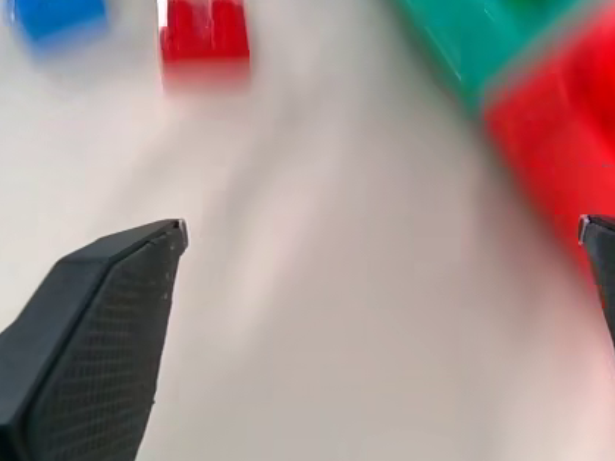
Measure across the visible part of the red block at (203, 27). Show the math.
Actual span: about 3.2 cm
Opposite edges: (159, 29), (246, 27)
Apparent span = sqrt((246 - 159)^2 + (29 - 27)^2) = 87 px
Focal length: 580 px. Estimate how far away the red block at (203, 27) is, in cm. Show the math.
Distance from the camera = focal length * actual span / apparent span = 580 * 3.2 / 87 = 21.3 cm
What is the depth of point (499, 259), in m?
0.188
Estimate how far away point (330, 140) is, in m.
0.215
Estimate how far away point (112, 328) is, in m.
0.072
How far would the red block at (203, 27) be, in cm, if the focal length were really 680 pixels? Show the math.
Distance from the camera = focal length * actual span / apparent span = 680 * 3.2 / 87 = 25.0 cm
